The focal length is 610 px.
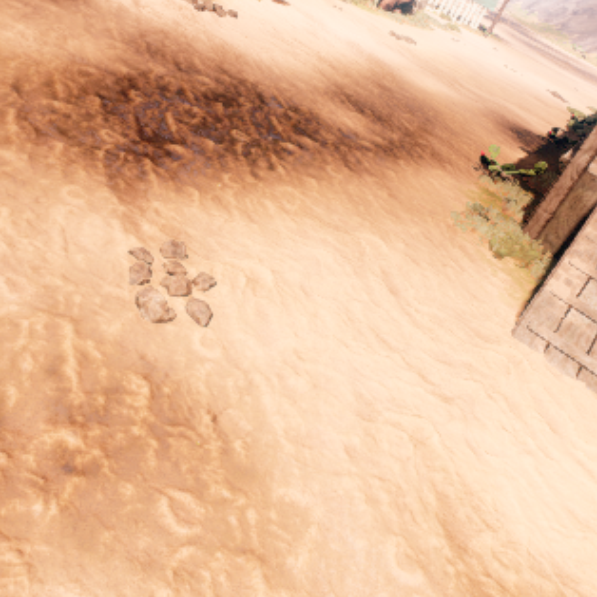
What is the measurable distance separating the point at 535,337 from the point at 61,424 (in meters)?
3.56

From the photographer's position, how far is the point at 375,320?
4.12 meters

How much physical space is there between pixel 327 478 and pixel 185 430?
0.70 m

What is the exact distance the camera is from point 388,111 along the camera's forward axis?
8.61m

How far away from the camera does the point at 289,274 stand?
4.12m

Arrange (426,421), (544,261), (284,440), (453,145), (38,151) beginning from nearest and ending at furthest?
(284,440), (426,421), (38,151), (544,261), (453,145)

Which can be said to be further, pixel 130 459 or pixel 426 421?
pixel 426 421

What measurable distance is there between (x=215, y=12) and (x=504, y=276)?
20.7 ft

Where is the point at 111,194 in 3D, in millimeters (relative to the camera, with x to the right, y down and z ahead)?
(-1227, -696, 3971)

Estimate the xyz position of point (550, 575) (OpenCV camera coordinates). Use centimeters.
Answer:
(120, 130, 303)

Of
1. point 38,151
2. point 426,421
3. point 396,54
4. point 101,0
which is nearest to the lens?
point 426,421

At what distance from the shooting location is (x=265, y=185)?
5.05 meters

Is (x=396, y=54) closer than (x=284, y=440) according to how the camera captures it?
No

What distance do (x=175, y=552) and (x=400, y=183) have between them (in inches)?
191

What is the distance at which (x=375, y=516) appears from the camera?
2861 millimetres

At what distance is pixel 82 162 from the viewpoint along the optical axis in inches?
164

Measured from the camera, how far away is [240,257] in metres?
4.06

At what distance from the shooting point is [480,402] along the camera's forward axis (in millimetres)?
3890

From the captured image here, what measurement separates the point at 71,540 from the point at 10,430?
0.52 metres

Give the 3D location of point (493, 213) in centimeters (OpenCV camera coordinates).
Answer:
(215, -95, 657)

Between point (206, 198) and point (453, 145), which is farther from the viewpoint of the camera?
point (453, 145)

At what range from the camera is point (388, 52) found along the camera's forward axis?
40.7 ft

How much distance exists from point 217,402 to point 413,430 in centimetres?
113
